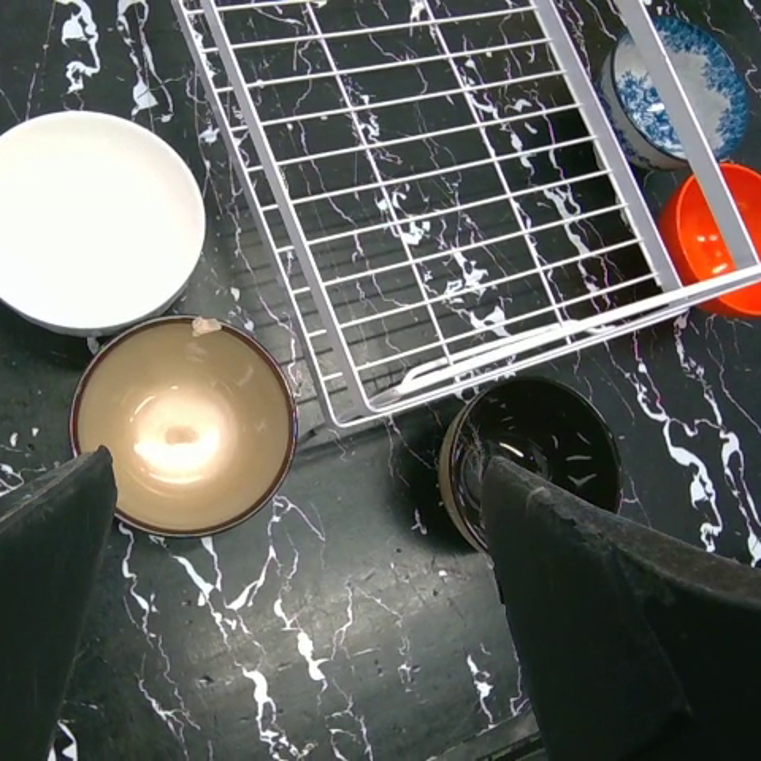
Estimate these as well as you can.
Operator: In which direction and by how much should the end effector translate sideways to align with the dark bowl at x=527, y=420? Tell me briefly.
Robot: 14.3 cm to the right.
Operator: Does the rack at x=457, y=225 lie on the left-hand or right-hand side of the gripper? Tell me briefly.
Robot: The rack? right.
Operator: distance left right from fingers to the plain white bowl at x=83, y=210? Tell me briefly.
Robot: 11.0 cm to the left or so.
Operator: Sideways move to line up with the tan bowl at x=192, y=411, please. Tell me briefly.
Robot: Approximately 6.2 cm to the left.
